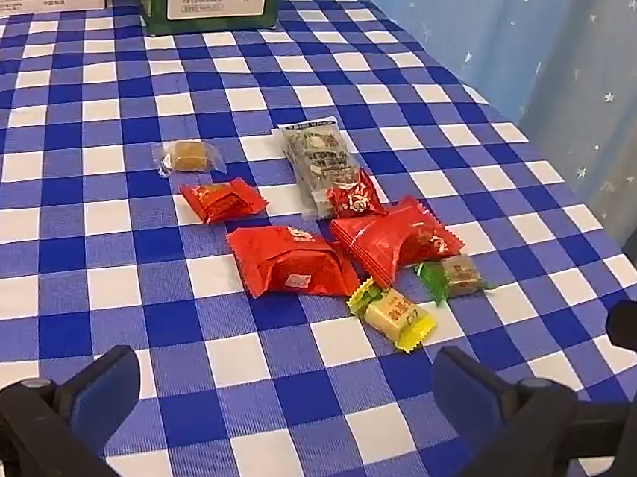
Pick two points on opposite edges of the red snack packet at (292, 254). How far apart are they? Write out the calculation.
Physical span ≈ 3.4 cm
Edge pixels: (292, 227), (292, 291)
Span in the image = 291 − 227 = 64 px
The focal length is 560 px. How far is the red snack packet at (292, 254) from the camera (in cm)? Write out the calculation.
Distance from the camera = focal length × physical span / span in the image = 560 × 3.4 / 64 = 29.8 cm
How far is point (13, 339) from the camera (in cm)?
25.2
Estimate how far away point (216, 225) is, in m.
0.330
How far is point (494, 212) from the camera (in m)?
0.375
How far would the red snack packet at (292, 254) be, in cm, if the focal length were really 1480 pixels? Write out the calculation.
Distance from the camera = focal length × physical span / span in the image = 1480 × 3.4 / 64 = 78.6 cm
